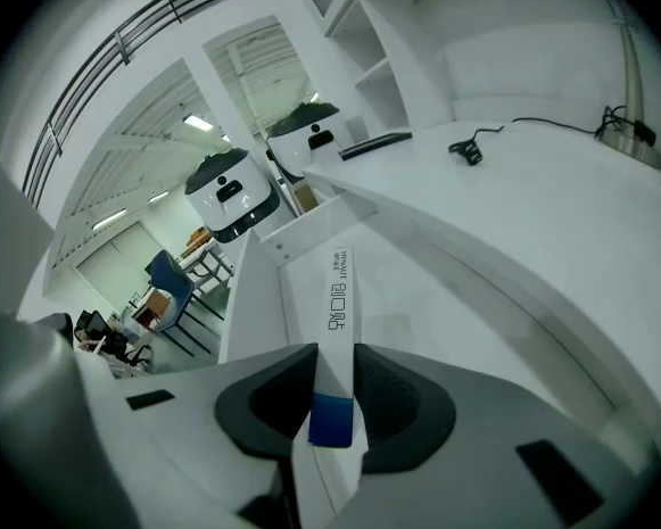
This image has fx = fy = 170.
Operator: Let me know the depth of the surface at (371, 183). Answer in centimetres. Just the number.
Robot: 21.2
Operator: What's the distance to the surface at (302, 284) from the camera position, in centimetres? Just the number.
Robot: 32.7
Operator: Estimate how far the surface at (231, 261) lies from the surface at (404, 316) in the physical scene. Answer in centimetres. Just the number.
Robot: 125.7
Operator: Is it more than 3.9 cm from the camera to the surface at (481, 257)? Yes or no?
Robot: Yes
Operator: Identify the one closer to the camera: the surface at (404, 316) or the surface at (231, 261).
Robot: surface at (404, 316)
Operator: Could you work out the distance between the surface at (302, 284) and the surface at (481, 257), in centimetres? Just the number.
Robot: 28.6
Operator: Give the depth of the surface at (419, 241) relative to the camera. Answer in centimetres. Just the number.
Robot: 27.6
